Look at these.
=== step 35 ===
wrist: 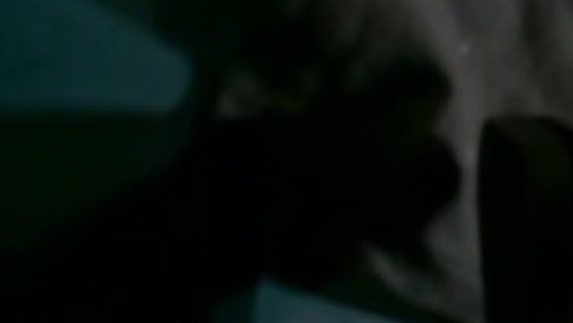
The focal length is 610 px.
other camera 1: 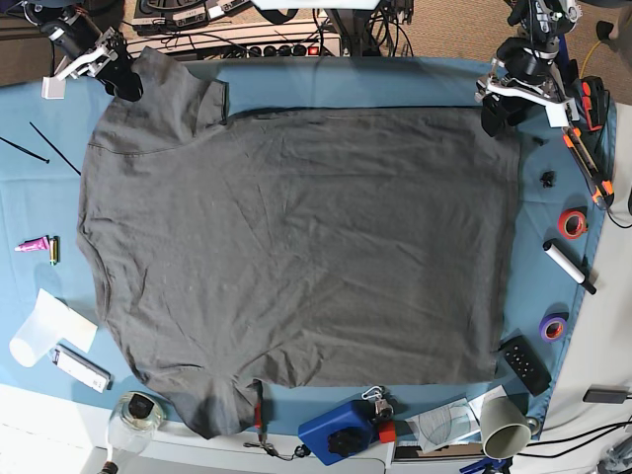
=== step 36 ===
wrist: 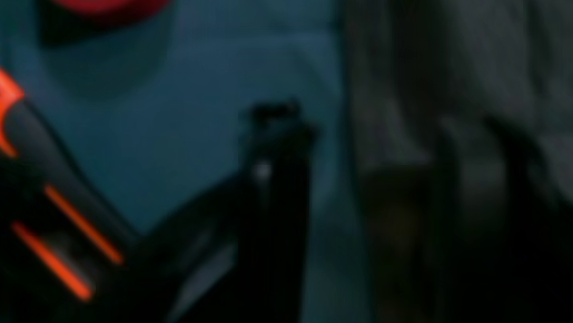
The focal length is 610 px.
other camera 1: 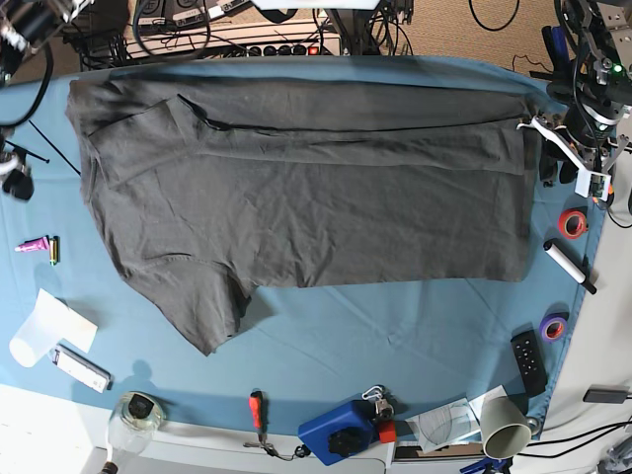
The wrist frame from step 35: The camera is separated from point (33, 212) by 10.6 cm.
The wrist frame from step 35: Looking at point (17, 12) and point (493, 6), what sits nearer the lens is point (17, 12).
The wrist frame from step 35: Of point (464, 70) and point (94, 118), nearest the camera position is point (94, 118).
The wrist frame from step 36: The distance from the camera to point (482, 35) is 20.0 cm.
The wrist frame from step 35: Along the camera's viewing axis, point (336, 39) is 12.7 cm out.
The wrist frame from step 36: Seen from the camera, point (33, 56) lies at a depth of 23.5 cm.
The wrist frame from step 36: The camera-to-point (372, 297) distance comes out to 19.6 cm.
